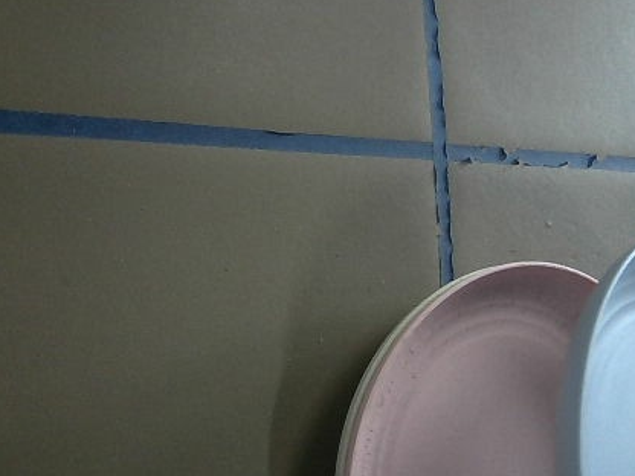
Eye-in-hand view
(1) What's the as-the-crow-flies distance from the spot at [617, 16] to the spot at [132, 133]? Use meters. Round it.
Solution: 0.35 meters
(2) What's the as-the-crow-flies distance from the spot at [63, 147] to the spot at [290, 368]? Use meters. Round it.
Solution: 0.15 meters
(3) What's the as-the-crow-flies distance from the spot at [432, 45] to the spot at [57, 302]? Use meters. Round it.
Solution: 0.25 meters
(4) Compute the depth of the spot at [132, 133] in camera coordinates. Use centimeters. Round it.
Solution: 33 centimeters
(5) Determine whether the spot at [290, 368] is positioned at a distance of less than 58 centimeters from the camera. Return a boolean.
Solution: true
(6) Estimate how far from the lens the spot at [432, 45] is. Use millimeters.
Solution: 408 millimeters
